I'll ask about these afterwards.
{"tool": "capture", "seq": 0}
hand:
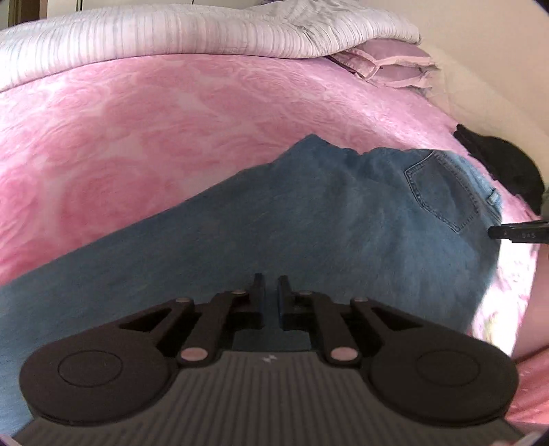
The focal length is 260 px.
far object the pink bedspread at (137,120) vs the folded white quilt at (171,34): folded white quilt
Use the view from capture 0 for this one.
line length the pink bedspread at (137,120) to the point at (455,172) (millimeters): 465
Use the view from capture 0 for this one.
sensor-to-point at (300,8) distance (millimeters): 784
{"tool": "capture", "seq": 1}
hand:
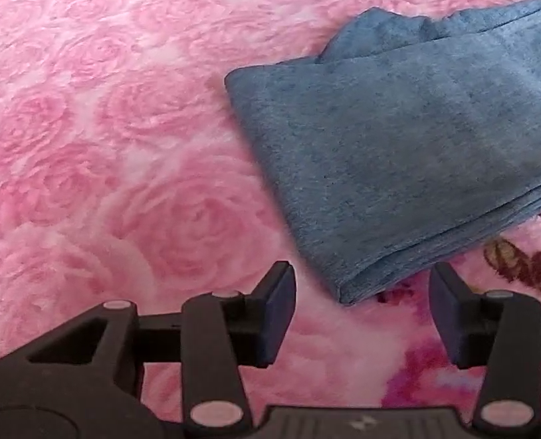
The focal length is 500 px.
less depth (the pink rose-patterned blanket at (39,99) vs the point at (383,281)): point at (383,281)
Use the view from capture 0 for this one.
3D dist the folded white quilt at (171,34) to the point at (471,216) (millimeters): 693
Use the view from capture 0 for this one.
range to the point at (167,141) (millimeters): 272
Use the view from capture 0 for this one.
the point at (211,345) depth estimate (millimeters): 64
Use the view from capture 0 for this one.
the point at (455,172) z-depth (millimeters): 312
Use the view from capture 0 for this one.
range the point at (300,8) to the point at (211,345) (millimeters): 1172
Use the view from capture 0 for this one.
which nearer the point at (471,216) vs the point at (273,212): point at (273,212)
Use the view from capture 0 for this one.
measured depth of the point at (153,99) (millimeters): 336
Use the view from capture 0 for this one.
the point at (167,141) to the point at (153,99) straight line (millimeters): 130
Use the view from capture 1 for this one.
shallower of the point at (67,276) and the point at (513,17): point at (67,276)
